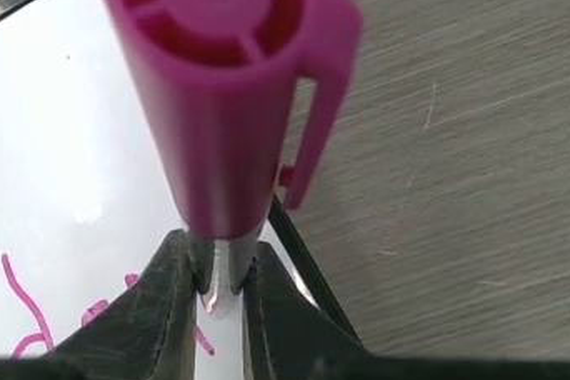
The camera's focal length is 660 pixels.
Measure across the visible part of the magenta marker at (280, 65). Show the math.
Physical size ≈ 2.3 cm
Edges: (145, 111), (359, 39)
Size in pixels = √((359 - 145)² + (111 - 39)²) = 226 px
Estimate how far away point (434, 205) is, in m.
0.313
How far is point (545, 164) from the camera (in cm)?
30.6
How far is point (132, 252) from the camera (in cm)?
18.4
